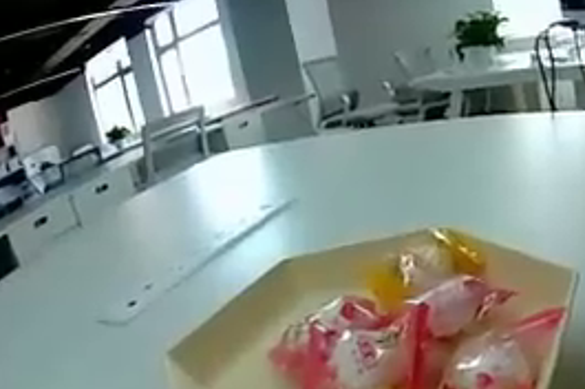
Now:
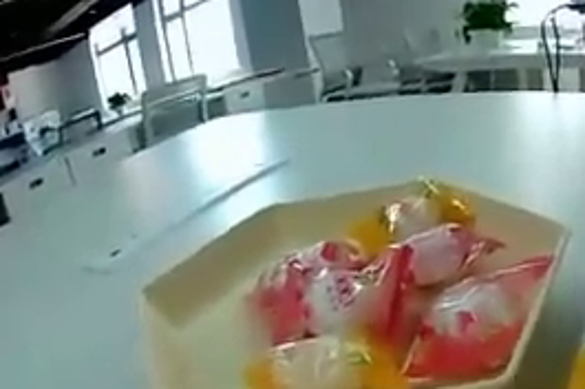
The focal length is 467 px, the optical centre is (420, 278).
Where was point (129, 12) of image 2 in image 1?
[123, 45]
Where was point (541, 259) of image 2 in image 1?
[554, 312]
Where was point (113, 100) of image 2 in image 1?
[112, 134]
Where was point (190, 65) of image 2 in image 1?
[187, 96]
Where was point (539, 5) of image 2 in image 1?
[530, 18]
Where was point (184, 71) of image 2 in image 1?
[181, 103]
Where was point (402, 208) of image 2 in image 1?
[415, 260]
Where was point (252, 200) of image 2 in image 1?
[264, 247]
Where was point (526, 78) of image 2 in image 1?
[522, 94]
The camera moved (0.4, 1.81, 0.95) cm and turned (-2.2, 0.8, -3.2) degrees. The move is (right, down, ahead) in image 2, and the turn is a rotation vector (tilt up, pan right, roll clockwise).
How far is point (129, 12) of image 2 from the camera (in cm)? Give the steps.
In image 1: (123, 45)
Lens distortion: too large to triangulate
Depth by eye ≈ 467.0 cm
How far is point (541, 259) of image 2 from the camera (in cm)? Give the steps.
In image 1: (554, 312)
Lens distortion: small
Corrected for the turn = (554, 312) rotated by (2.2, -0.8, 3.2) degrees = (545, 301)
Parallax in y = 301 - 259 = 42 px
Pixels from centre = 301 - 278 = 23 px
Depth = (focal length * move down - pixels from centre * move ahead) / parallax = (467 * 1.81 - 23 * 0.95) / 42 = (845.27 - 21.85) / 42 = 823.42 / 42 = 19.6 cm
